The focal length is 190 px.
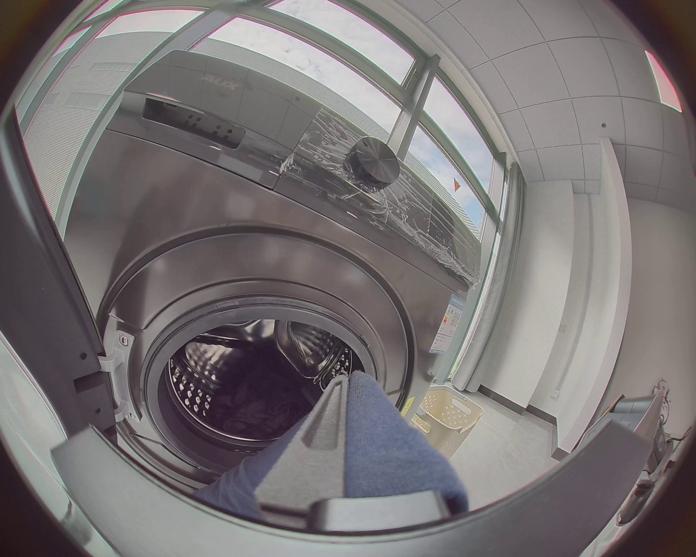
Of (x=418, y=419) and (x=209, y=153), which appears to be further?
(x=418, y=419)

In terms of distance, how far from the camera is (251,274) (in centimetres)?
16.8

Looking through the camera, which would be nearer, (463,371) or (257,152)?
(257,152)

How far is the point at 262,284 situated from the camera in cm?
17.4

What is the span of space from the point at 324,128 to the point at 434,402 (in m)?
1.103

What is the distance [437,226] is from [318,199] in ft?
0.574

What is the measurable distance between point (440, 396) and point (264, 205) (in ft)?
3.514

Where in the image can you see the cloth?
(391, 443)

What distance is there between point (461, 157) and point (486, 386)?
2406 mm

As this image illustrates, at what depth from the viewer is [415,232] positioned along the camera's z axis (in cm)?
22.7

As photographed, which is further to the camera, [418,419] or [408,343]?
[418,419]

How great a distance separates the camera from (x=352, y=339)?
0.225 m

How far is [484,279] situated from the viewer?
5.631 feet

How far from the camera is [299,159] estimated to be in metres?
0.153

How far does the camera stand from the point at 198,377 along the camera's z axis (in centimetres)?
37.8

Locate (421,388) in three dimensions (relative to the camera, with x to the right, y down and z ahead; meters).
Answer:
(0.141, 0.213, 0.315)

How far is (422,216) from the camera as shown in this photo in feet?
0.764

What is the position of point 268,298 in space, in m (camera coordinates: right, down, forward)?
(-0.078, 0.020, 0.175)
